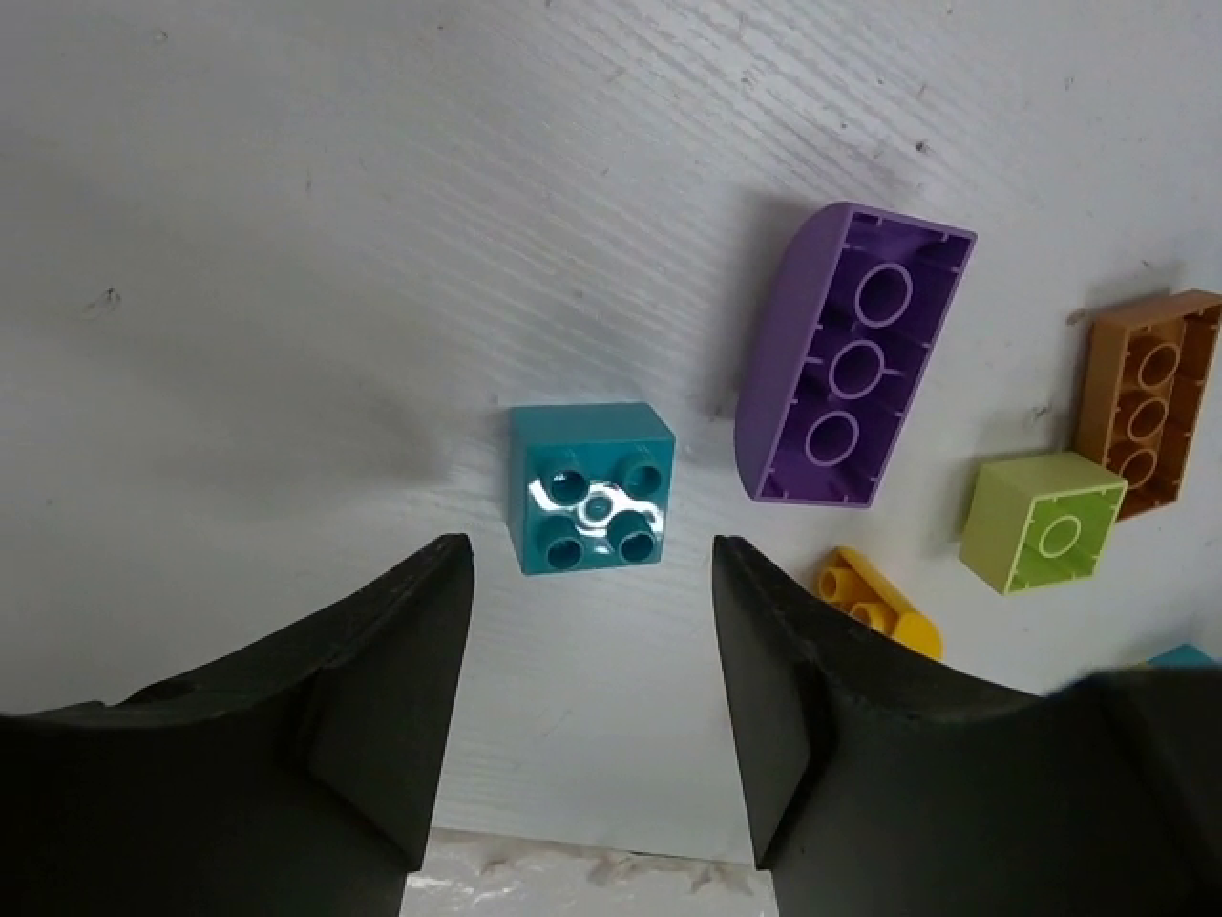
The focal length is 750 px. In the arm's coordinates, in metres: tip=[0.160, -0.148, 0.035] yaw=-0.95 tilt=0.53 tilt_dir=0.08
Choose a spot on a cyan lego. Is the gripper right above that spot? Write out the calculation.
Cyan lego: pixel (592, 467)
Spot straight below the gripper: (577, 531)
Offset right in the image ≈ 0.003 m
Offset up in the image ≈ 0.013 m
Image right, in the arm's axes = (cos(yaw), sin(yaw)) = (cos(-0.95), sin(-0.95)) = (0.582, -0.813)
Image up, in the arm's axes = (-sin(yaw), cos(yaw)) = (0.813, 0.582)
Move = offset right × image right + offset up × image up = 0.003 × (0.582, -0.813) + 0.013 × (0.813, 0.582) = (0.012, 0.005) m
Goal = tip + move = (0.160, -0.148) + (0.012, 0.005) = (0.172, -0.143) m
Length of the move = √(0.012² + 0.005²) = 0.013 m
Lined up (within 0.02 m)? 0.013 < 0.02, so yes
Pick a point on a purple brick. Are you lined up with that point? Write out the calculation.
Purple brick: pixel (867, 277)
Spot straight below the gripper: (577, 531)
Offset right in the image ≈ 0.059 m
Offset up in the image ≈ 0.049 m
Image right, in the arm's axes = (cos(yaw), sin(yaw)) = (cos(-0.95), sin(-0.95)) = (0.582, -0.813)
Image up, in the arm's axes = (-sin(yaw), cos(yaw)) = (0.813, 0.582)
Move = offset right × image right + offset up × image up = 0.059 × (0.582, -0.813) + 0.049 × (0.813, 0.582) = (0.074, -0.019) m
Goal = tip + move = (0.160, -0.148) + (0.074, -0.019) = (0.234, -0.167) m
Length of the move = √(0.074² + (-0.019)²) = 0.076 m
Lined up (within 0.02 m)? 0.076 ≥ 0.02, so no
